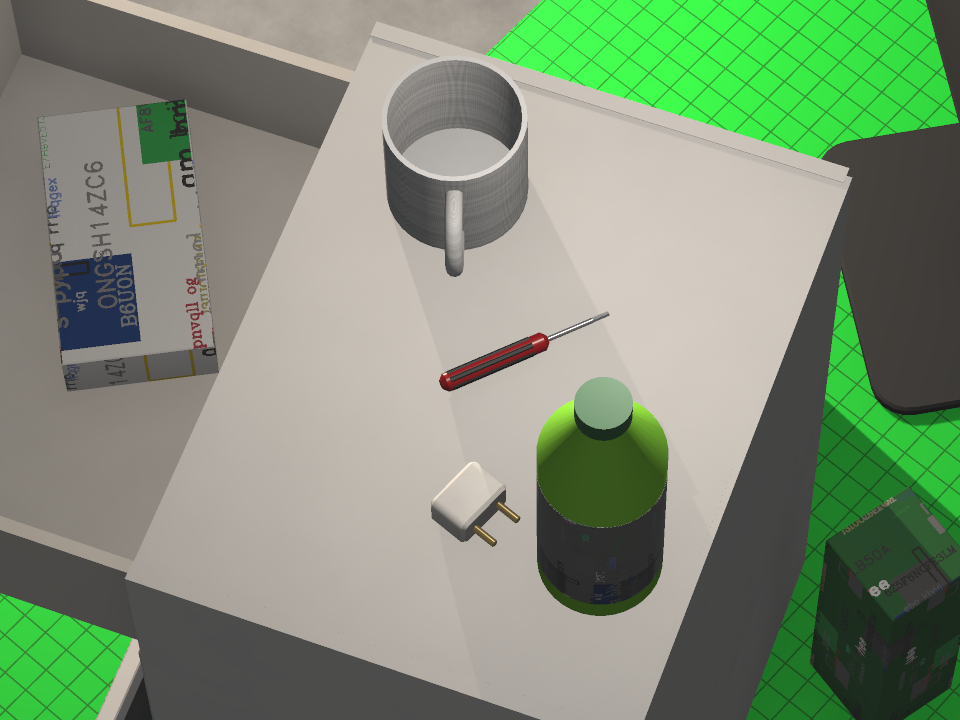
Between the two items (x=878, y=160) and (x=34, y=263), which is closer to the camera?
(x=34, y=263)

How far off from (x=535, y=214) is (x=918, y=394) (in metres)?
0.592

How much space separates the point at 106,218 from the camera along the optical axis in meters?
2.534

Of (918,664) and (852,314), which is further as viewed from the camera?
(852,314)

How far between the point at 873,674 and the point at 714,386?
0.441 metres

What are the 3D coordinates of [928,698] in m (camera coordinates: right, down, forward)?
(0.299, 0.226, 2.839)

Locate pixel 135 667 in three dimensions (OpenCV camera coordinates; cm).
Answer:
(-22.1, 19.7, 273.1)

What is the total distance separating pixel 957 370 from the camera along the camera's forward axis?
2952 millimetres

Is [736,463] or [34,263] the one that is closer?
[736,463]

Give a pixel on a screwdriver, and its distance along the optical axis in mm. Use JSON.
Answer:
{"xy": [505, 357], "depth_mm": 2373}

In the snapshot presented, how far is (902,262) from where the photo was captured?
2992 millimetres

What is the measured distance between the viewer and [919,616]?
8.820 feet

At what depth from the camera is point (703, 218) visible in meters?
2.426

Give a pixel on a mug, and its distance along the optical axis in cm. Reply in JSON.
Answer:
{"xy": [455, 154], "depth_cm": 244.3}

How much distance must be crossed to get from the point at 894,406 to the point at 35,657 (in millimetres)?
614

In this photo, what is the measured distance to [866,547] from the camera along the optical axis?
2.687m

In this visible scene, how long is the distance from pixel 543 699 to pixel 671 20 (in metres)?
0.923

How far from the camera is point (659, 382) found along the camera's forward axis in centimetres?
237.7

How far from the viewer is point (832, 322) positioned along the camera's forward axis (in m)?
2.581
